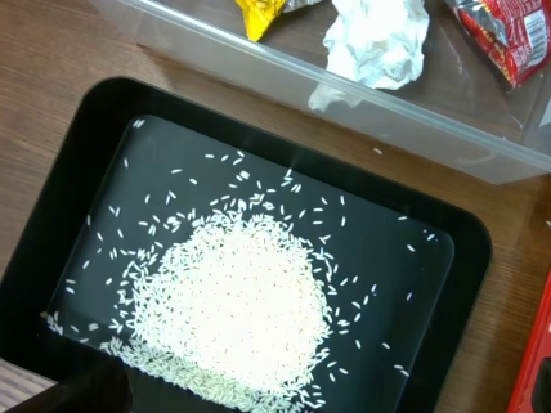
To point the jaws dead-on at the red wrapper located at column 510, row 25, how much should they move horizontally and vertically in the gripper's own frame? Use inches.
4.2 in right, 2.9 in up
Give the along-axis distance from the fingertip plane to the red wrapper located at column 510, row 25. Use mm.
211 mm
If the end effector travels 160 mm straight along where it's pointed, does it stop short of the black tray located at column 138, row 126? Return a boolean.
True
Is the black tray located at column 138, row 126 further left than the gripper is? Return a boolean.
True
